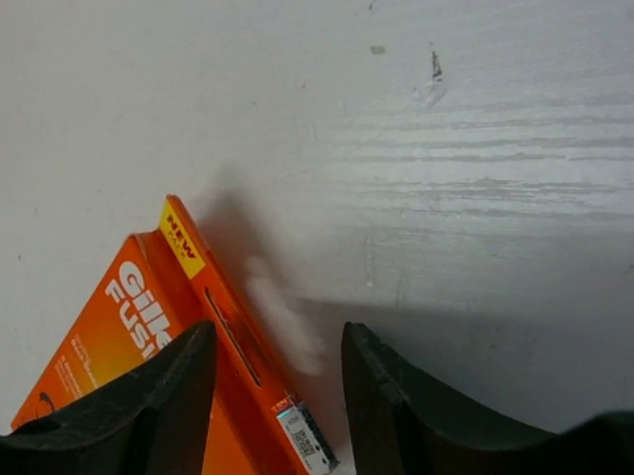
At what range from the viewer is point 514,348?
12.5 centimetres

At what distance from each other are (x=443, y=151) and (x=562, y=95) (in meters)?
0.028

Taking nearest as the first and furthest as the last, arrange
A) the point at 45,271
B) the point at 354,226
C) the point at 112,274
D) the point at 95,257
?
1. the point at 354,226
2. the point at 112,274
3. the point at 95,257
4. the point at 45,271

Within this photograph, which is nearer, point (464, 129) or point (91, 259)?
point (464, 129)

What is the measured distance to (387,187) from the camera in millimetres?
140

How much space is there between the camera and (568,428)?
12.0 centimetres

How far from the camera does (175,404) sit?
92 mm

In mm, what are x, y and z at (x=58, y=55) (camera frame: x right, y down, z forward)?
(-118, -83, 231)

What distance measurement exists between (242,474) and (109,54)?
16.7cm

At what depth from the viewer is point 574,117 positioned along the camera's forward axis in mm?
112

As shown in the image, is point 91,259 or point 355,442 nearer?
point 355,442

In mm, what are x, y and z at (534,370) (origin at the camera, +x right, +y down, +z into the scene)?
(51, 31, 123)

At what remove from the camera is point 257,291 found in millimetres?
174

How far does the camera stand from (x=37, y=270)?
0.273 metres

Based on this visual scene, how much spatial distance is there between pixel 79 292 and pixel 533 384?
0.210m

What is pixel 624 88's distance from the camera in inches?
4.19

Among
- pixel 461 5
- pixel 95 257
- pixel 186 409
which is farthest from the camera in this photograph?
pixel 95 257

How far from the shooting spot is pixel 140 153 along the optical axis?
0.665 feet

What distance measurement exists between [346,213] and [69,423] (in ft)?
0.312

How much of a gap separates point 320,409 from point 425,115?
9.5 cm

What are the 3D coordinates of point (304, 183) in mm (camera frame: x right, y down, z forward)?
(-4, -16, 156)

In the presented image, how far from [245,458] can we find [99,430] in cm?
9.1
